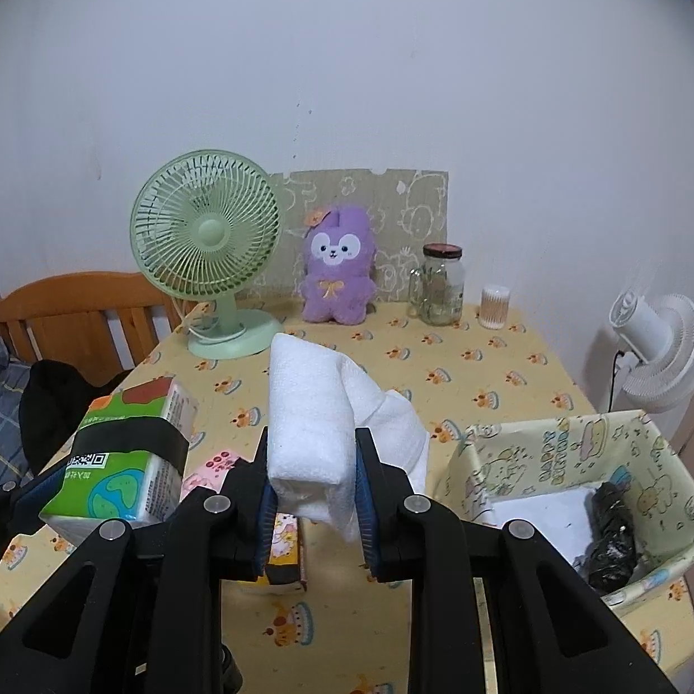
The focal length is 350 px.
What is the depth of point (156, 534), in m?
0.070
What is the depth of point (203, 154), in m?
0.380
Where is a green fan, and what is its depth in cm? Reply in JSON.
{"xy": [211, 252], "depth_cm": 43.1}
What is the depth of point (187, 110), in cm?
56.6
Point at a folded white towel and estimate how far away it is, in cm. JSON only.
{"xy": [318, 414], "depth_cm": 10.2}
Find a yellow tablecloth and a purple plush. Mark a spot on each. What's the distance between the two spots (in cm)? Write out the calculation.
Yellow tablecloth: pixel (458, 369), depth: about 47.5 cm
Purple plush: pixel (337, 274), depth: about 60.4 cm
Gap across the image: about 23.5 cm
Depth gap = 60.4 - 47.5 = 12.9 cm
Straight-line distance = sqrt(gap across the image^2 + depth gap^2) = sqrt(23.5^2 + 12.9^2) = 26.8 cm
